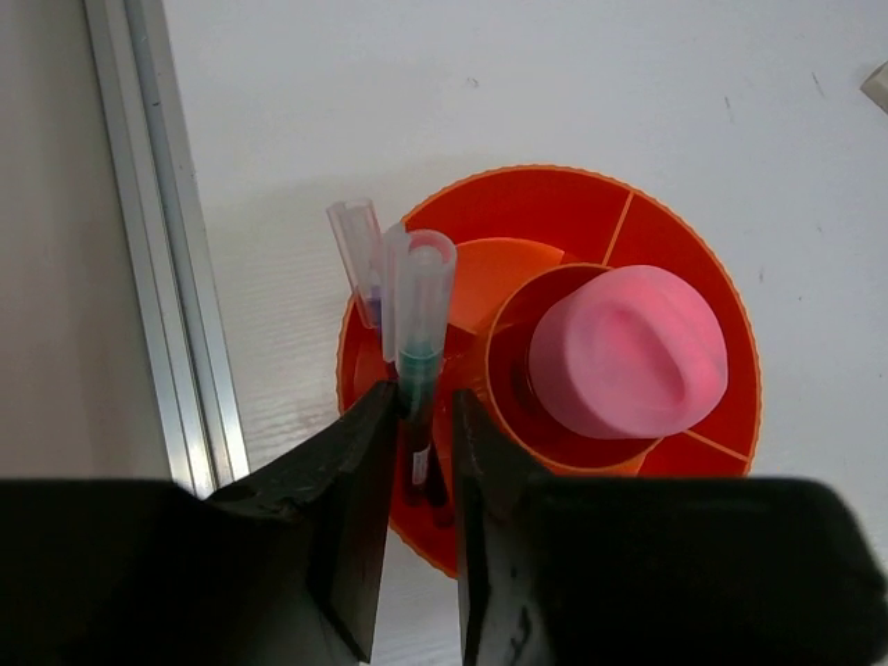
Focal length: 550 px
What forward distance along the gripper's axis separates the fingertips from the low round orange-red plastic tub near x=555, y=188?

Roughly 92 mm.

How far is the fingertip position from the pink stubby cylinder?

Roughly 56 mm.

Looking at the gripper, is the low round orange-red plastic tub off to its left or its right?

Right.

